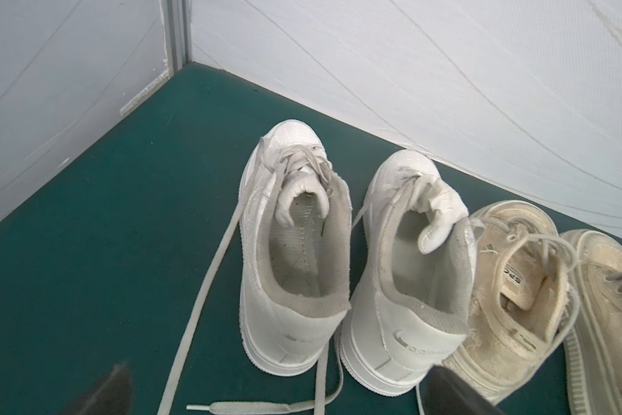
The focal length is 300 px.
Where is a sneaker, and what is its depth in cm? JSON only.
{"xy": [405, 325], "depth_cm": 19.2}
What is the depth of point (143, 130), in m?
0.402
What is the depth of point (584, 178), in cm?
41.4
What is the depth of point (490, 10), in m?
0.335
